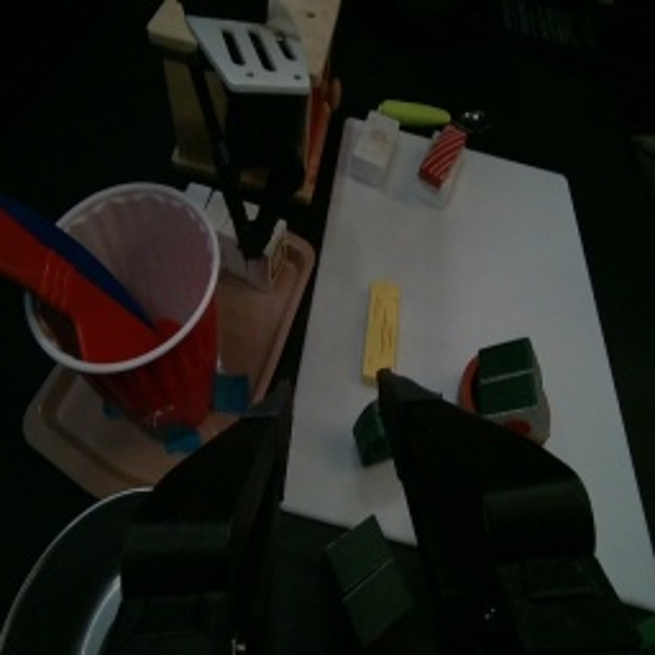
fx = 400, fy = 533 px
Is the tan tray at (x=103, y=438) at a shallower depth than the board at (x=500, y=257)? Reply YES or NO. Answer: YES
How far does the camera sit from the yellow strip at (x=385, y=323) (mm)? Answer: about 252 millimetres
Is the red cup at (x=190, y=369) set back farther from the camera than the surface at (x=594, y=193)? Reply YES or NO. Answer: NO
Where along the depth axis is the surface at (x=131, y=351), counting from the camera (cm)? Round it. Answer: about 18 centimetres
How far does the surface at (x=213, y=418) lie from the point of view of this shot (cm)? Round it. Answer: about 22 centimetres
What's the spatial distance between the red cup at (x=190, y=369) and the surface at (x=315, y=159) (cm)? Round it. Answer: about 17 centimetres
